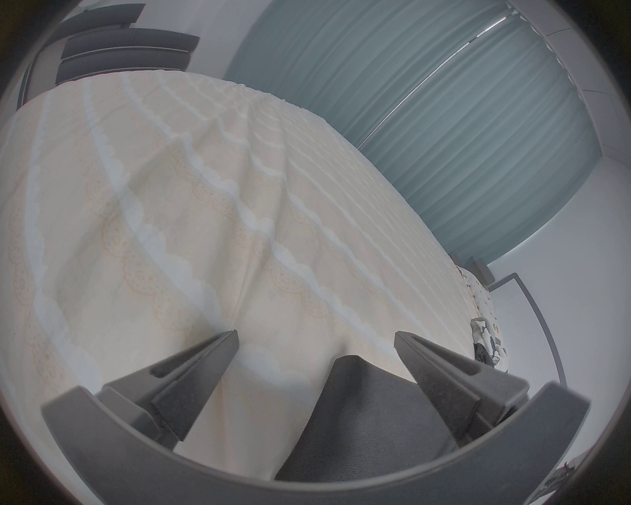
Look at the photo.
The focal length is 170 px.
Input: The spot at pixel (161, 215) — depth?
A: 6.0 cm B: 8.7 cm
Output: B
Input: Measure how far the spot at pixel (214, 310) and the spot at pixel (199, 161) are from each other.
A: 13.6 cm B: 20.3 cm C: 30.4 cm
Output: A
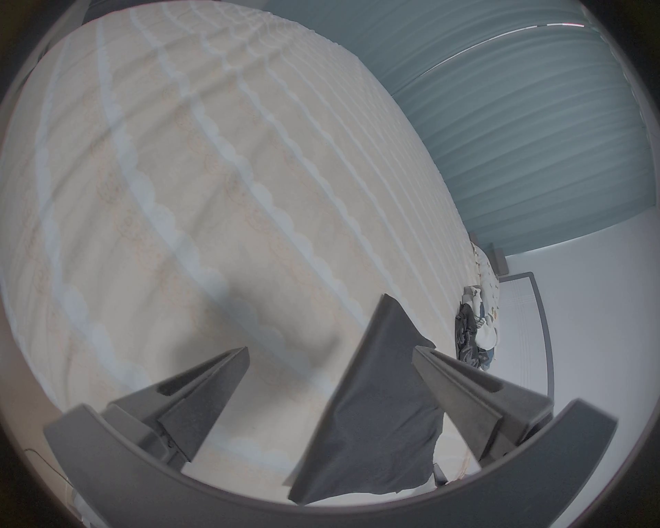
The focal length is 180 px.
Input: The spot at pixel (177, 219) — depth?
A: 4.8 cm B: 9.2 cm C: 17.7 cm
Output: B
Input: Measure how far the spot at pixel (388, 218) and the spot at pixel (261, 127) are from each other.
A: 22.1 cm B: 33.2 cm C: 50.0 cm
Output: A
